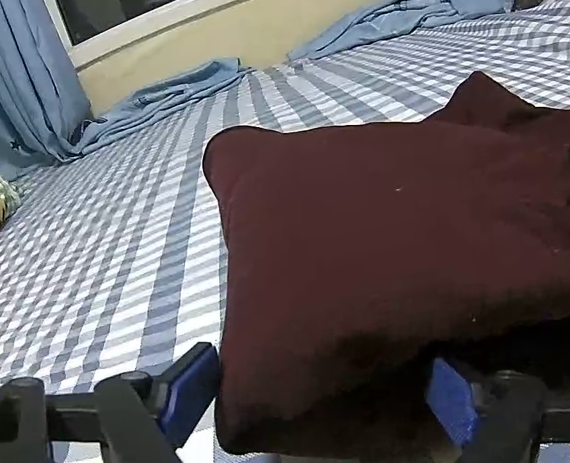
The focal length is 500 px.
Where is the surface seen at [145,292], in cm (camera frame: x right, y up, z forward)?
(-11.6, -5.0, 40.0)

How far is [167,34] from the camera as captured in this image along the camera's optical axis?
1412mm

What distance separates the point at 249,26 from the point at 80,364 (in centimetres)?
132.5

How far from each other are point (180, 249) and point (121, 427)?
0.383 metres

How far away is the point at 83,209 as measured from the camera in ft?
2.456

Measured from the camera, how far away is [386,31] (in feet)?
4.085

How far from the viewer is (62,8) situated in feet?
4.669

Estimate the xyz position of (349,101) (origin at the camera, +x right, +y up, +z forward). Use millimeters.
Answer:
(96, 198, 738)

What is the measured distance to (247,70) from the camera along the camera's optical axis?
1449mm

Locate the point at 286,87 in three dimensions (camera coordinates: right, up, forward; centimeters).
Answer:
(0.1, 31.2, 104.8)

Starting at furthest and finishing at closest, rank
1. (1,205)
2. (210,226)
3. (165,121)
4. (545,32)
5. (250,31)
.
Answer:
1. (250,31)
2. (165,121)
3. (1,205)
4. (545,32)
5. (210,226)

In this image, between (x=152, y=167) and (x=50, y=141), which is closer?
(x=152, y=167)

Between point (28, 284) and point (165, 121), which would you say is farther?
point (165, 121)

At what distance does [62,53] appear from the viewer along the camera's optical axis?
1288 mm

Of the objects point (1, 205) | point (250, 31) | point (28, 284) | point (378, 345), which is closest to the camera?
point (378, 345)

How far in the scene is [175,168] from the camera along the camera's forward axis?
2.417 feet

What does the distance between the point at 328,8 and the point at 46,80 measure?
87.0 centimetres

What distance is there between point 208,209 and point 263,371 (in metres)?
0.398

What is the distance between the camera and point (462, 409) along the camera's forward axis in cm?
9.8

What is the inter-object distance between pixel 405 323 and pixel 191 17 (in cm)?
147.8

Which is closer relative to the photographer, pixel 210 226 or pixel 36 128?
pixel 210 226

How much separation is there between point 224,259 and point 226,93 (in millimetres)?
958

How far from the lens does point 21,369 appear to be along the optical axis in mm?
356
